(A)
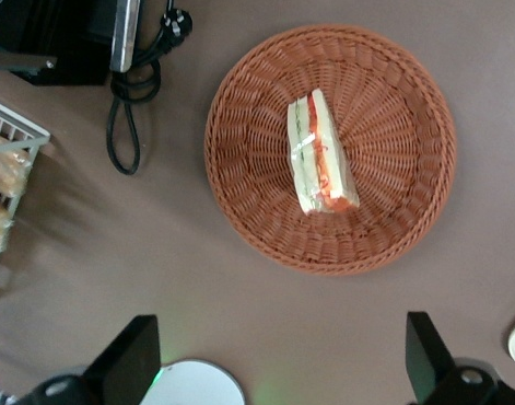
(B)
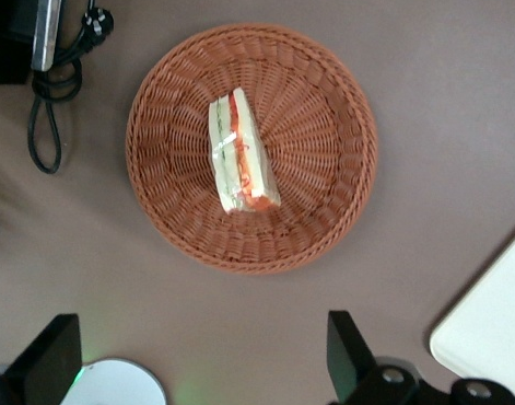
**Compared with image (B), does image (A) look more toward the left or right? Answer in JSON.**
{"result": "left"}

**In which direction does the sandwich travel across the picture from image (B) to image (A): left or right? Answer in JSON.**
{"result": "right"}

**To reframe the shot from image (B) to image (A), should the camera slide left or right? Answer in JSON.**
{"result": "left"}

